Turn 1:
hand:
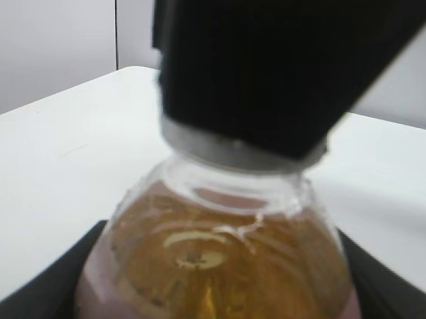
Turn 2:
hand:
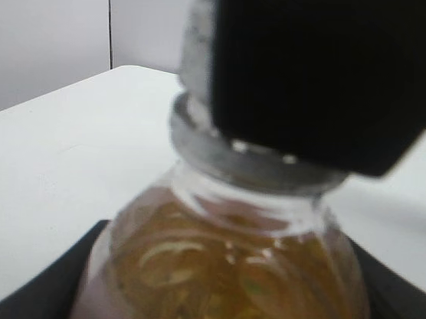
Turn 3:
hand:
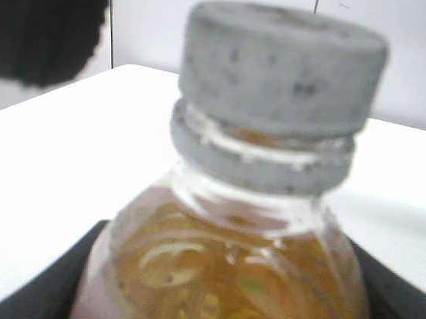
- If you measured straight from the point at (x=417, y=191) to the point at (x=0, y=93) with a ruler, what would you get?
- 0.518 metres
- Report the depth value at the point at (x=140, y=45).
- 0.623 metres
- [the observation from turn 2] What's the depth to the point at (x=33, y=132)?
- 0.386 metres
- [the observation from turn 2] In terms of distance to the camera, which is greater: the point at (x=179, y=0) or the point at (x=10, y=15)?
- the point at (x=179, y=0)
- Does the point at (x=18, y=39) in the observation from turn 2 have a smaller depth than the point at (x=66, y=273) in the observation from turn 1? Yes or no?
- no
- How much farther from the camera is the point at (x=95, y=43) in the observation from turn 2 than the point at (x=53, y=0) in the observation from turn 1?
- 0.098 metres
